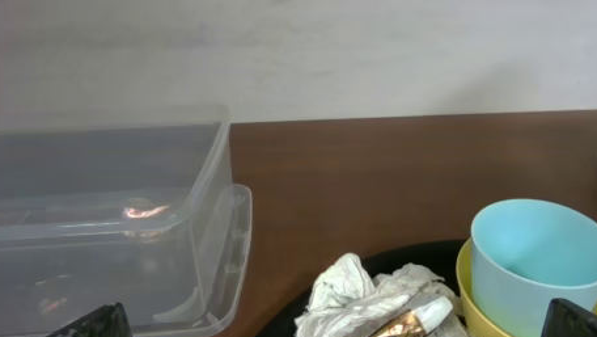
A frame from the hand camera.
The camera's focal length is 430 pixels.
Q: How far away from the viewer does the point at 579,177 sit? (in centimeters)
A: 44.5 centimeters
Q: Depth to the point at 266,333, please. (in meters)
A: 0.282 meters
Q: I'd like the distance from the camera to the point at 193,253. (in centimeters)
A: 27.9 centimeters
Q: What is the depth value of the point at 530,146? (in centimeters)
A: 51.5 centimeters
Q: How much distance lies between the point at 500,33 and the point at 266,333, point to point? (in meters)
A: 0.498 meters
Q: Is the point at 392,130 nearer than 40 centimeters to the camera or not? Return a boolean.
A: False
